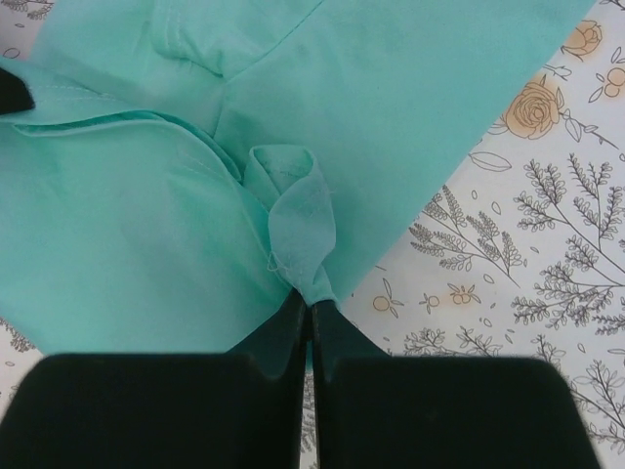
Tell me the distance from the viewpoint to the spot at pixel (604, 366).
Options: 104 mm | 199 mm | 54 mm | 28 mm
199 mm

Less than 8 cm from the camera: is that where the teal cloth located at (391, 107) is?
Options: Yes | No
No

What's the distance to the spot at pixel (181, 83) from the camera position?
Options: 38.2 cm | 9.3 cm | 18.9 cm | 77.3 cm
18.9 cm

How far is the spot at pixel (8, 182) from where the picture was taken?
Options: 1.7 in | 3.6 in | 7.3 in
7.3 in

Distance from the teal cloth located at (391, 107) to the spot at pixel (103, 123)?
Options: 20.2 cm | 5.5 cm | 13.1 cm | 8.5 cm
13.1 cm

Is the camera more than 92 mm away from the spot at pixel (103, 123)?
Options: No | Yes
Yes

